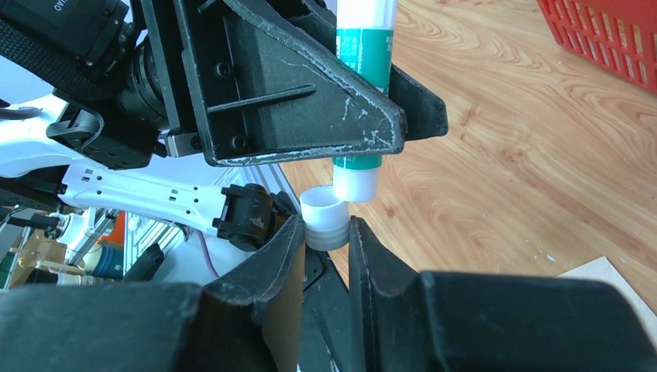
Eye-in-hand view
**Between the point at (x=152, y=93) and the point at (x=301, y=218), which is further from where the shot was taken? Answer in JSON.**
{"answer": "point at (x=152, y=93)"}

**Which is the far one, the point at (x=83, y=113) or the point at (x=202, y=284)? Answer in JSON.**
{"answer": "point at (x=202, y=284)"}

**What's nearer the camera in this picture, the point at (x=405, y=279) or the point at (x=169, y=40)? Answer in JSON.**
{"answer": "point at (x=405, y=279)"}

**Depth reading at the point at (x=379, y=73) (mm)? Answer in JSON.**
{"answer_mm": 110}

**Calculate the distance from the point at (x=405, y=279) to the point at (x=301, y=218). Give it in mm. Answer in JSON.**
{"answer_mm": 65}

**Please estimate how far the point at (x=379, y=73) lies from the point at (x=202, y=284). Give it in mm. Answer in JSON.**
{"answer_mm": 671}

**Now find how far the point at (x=83, y=113) is from the point at (x=152, y=93). Give it in mm. Answer in JSON.**
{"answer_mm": 104}

